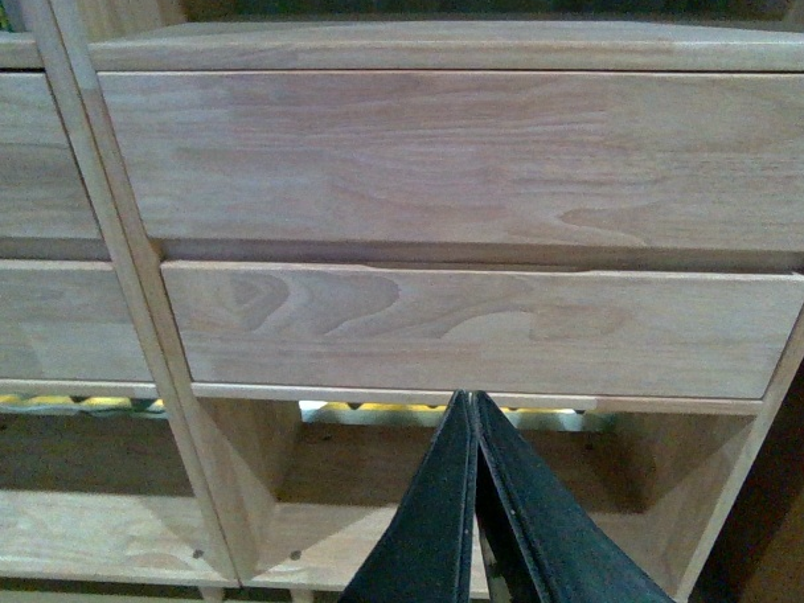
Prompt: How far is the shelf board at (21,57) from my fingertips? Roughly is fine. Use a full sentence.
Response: From the fingertips, the distance to the shelf board at (21,57) comes to 0.43m.

